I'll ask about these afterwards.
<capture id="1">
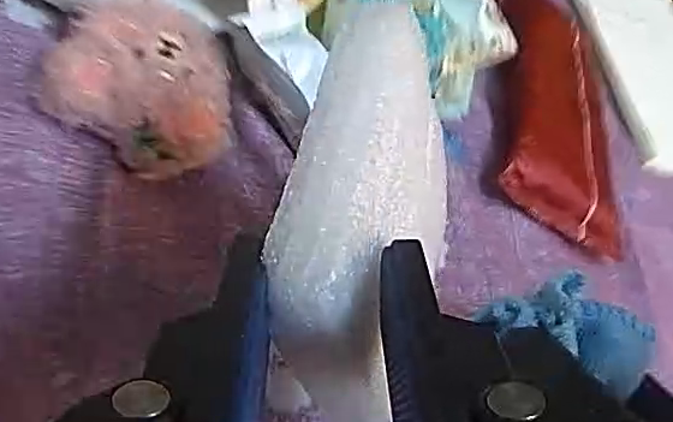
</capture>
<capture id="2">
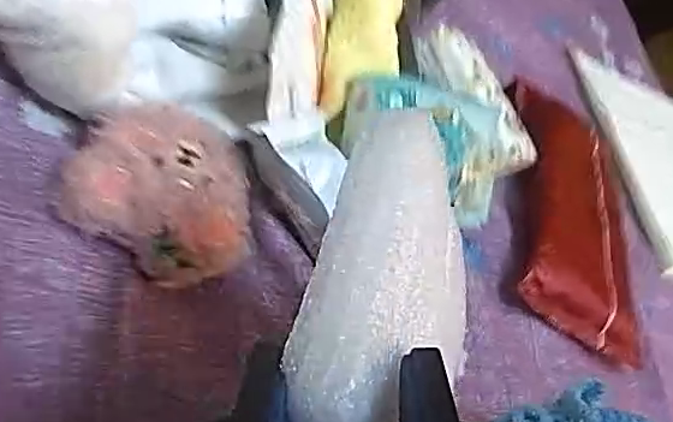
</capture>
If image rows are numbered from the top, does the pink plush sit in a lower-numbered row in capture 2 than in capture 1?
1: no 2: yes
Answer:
1
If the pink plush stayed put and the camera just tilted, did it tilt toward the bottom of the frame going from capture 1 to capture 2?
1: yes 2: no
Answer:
2
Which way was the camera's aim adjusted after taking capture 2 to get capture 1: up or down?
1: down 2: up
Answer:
1
